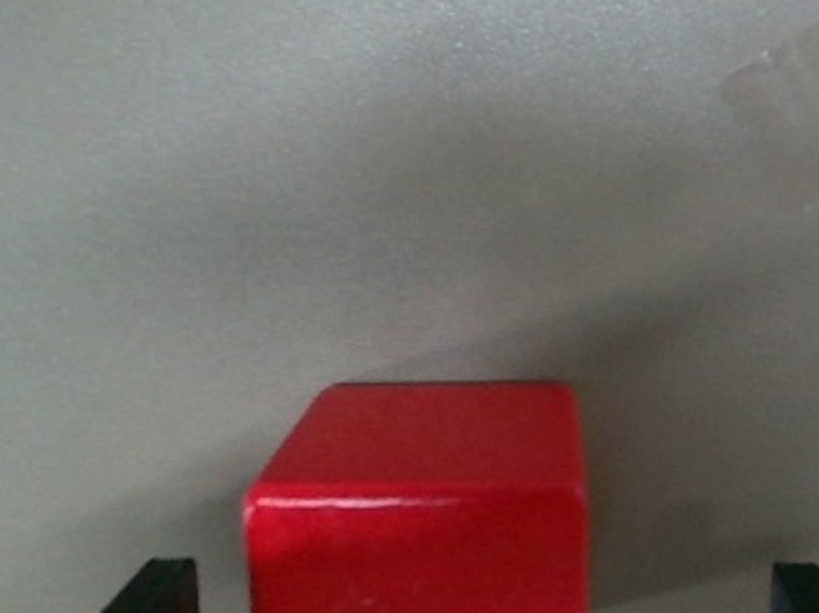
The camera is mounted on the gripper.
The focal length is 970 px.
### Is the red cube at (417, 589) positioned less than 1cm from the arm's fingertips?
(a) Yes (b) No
b

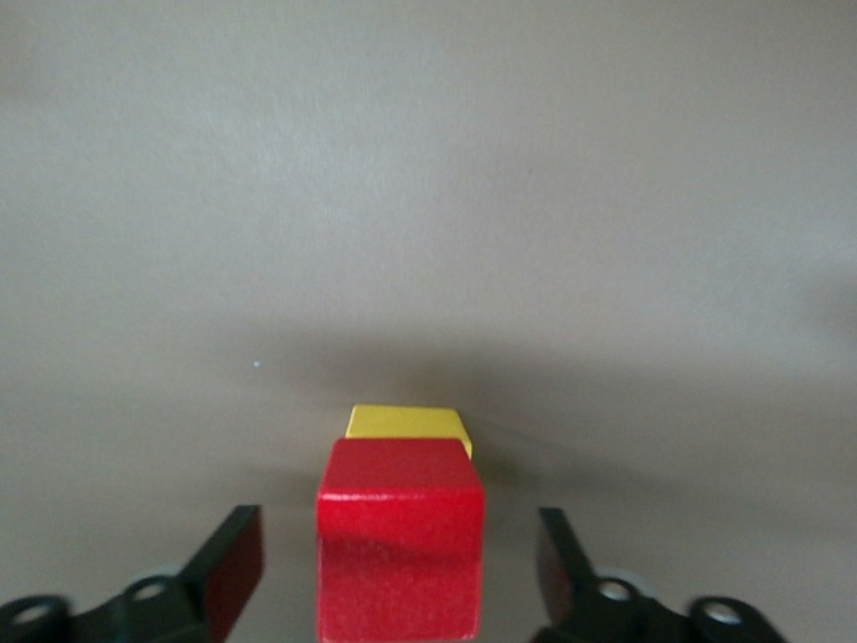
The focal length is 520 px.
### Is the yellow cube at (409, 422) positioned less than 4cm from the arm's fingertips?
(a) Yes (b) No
b

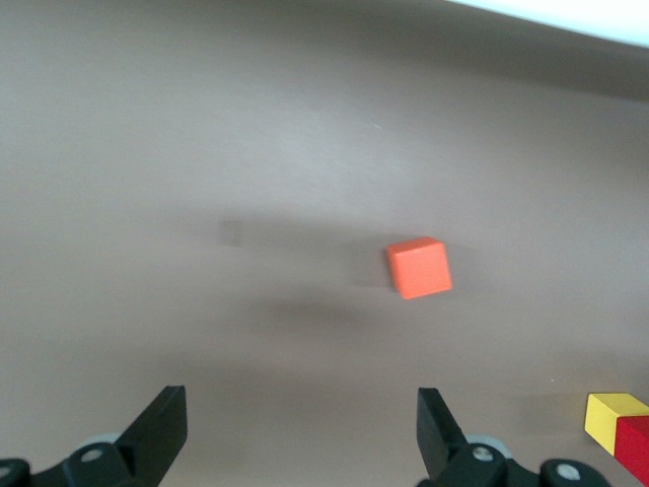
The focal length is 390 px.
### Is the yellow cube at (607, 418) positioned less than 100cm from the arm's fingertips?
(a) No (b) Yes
b

